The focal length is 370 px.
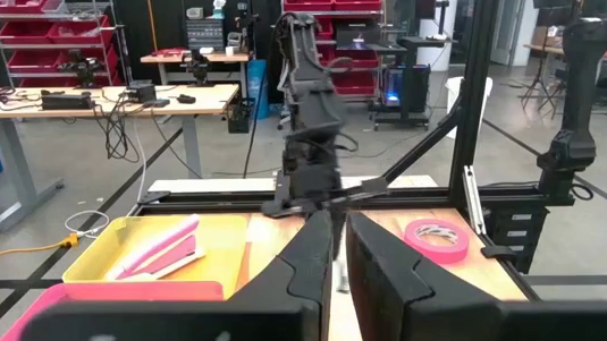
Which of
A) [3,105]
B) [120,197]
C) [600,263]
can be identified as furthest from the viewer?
[120,197]

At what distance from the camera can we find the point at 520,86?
4985 mm

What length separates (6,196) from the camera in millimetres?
2781

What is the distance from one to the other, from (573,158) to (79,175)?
3387mm

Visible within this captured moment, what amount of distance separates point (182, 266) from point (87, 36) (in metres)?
3.96

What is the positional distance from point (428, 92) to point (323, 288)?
4.08 meters

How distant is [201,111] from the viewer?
78.70 inches

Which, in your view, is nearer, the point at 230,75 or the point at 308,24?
the point at 308,24

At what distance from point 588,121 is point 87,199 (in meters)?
2.96

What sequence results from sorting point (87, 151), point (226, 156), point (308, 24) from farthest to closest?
point (87, 151)
point (226, 156)
point (308, 24)

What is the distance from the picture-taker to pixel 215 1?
3968 mm

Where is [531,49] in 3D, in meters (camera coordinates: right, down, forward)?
(3.060, -1.632, 4.841)

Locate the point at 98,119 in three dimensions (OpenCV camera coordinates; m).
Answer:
(-1.136, -0.283, 2.025)

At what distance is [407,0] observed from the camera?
3741mm

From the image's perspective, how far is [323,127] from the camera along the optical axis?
0.47 m

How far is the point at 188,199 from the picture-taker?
875mm

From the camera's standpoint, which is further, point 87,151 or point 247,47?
point 247,47

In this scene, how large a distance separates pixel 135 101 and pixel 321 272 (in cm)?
229.5

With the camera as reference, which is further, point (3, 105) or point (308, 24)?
point (3, 105)

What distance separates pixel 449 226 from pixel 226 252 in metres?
0.45

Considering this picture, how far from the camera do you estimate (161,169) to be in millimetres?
3096

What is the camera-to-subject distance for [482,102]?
29.23 inches

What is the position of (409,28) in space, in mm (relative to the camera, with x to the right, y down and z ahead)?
(1093, -1474, 3774)
